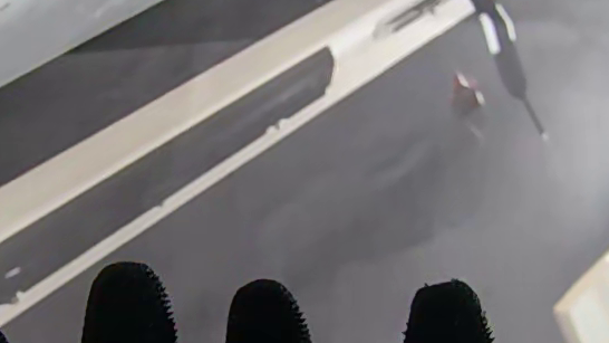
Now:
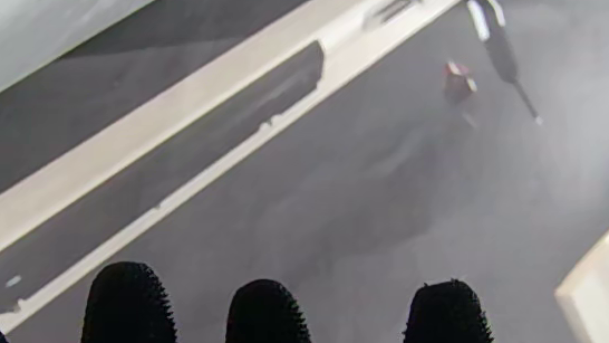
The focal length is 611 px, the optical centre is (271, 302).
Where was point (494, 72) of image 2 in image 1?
[503, 86]
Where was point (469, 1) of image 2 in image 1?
[480, 15]
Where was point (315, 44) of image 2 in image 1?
[325, 50]
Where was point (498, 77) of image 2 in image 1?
[506, 91]
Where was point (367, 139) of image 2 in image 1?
[373, 147]
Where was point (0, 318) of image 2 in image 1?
out of view
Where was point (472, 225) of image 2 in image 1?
[474, 237]
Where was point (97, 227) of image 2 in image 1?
[99, 222]
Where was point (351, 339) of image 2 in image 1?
out of view
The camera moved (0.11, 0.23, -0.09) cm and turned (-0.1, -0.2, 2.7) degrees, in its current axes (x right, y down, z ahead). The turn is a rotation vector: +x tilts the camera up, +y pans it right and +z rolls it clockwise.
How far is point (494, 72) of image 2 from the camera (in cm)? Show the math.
Same point in image 1: (503, 86)
Lens distortion: small
With the camera's turn undone = (503, 86) rotated by (0.1, 0.2, -2.7) degrees = (495, 74)
Disparity in y = 74 - 72 = 2 px, too small to triangulate
Estimated depth ~ 84.9 cm
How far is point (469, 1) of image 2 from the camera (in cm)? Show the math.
Same point in image 1: (480, 15)
Lens distortion: small
With the camera's turn undone = (480, 15) rotated by (0.1, 0.2, -2.7) degrees = (469, 4)
Disparity in y = 4 - 1 = 3 px, too small to triangulate
Estimated depth ~ 82.5 cm
